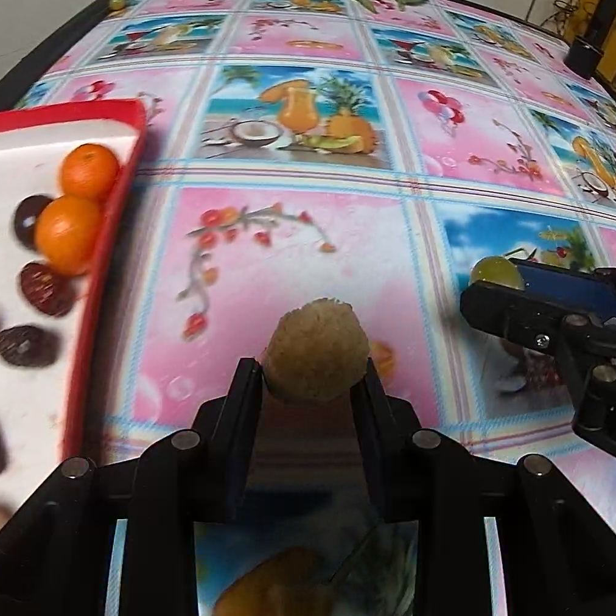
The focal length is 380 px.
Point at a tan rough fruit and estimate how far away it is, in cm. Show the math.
Location: (316, 349)
Edge pixels: (265, 377), (364, 331)
Apparent size = sqrt((364 - 265)^2 + (377 - 331)^2) = 109 px
True size: about 3.1 cm
Depth = focal length * true size / apparent size = 380 * 3.1 / 109 = 10.8 cm
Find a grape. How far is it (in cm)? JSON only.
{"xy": [495, 272], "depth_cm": 13.9}
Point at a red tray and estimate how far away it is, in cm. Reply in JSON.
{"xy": [95, 299], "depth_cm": 13.2}
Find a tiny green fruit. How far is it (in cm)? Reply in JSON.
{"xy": [117, 1], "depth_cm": 37.2}
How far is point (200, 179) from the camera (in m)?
0.203
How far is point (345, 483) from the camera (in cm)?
12.4
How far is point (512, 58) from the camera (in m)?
0.396
